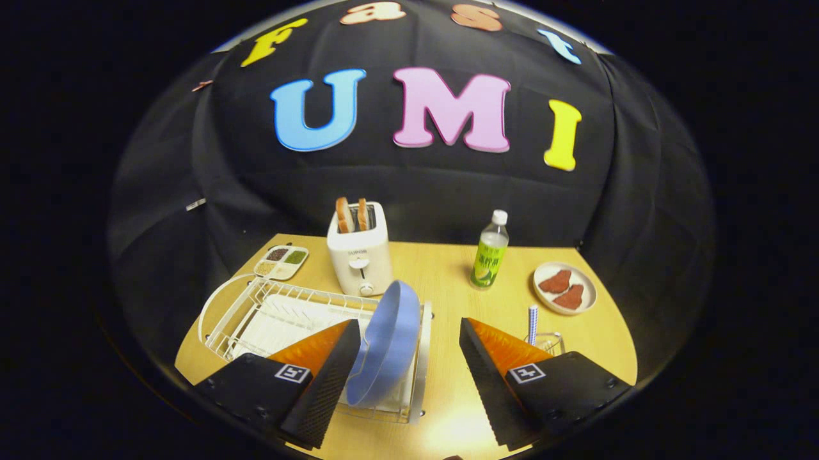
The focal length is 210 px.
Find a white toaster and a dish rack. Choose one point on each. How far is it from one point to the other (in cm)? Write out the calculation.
White toaster: pixel (359, 248), depth ≈ 37.0 cm
Dish rack: pixel (279, 312), depth ≈ 37.7 cm
Offset in the image plane ≈ 27.1 cm
Depth offset = 37.7 - 37.0 = 0.7 cm
Total distance = sqrt(offset in the image plane^2 + depth offset^2) = sqrt(27.1^2 + 0.7^2) = 27.1 cm
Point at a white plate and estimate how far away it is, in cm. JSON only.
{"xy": [547, 270], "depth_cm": 48.7}
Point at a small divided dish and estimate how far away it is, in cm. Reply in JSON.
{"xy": [277, 267], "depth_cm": 49.7}
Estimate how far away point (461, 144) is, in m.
0.526
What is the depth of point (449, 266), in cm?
54.7
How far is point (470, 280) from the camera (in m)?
0.483
